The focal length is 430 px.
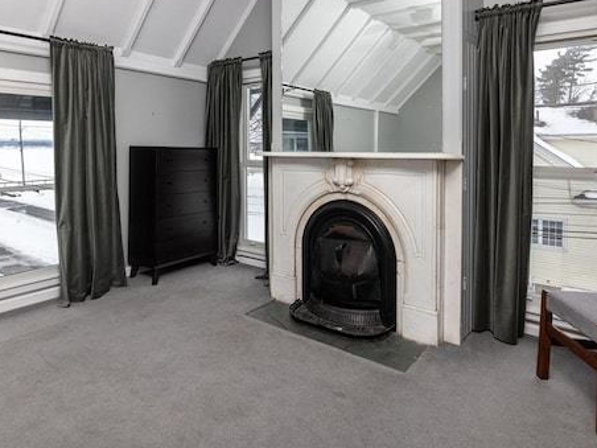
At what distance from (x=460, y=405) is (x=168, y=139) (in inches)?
139

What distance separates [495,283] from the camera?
282 cm

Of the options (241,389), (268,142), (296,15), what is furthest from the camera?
(268,142)

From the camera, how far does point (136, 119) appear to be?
406 centimetres

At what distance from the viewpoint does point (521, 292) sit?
2.77 meters

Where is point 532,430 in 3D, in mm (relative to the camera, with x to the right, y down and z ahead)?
(1026, 898, 1964)

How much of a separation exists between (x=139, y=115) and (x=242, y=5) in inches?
58.5

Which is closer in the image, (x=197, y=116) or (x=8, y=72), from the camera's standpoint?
(x=8, y=72)

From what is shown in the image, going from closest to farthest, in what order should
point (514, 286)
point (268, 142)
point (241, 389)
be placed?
point (241, 389) → point (514, 286) → point (268, 142)

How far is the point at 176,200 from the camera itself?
4.04 m

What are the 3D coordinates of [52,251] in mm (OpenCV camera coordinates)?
(-2118, 233, 3670)

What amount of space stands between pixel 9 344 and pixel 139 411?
127cm

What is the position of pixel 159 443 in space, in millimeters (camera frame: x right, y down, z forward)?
(-591, 922, 1861)

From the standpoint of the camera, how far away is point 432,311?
2725mm

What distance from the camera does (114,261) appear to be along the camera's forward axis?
378 centimetres

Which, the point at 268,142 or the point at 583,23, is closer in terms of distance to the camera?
the point at 583,23

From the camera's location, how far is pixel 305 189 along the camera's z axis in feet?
10.7

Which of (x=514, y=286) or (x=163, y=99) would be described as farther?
(x=163, y=99)

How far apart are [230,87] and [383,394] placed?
3.32m

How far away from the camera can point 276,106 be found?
11.4ft

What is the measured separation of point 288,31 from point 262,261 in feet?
7.35

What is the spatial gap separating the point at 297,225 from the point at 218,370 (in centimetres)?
128

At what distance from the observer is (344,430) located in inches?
77.3
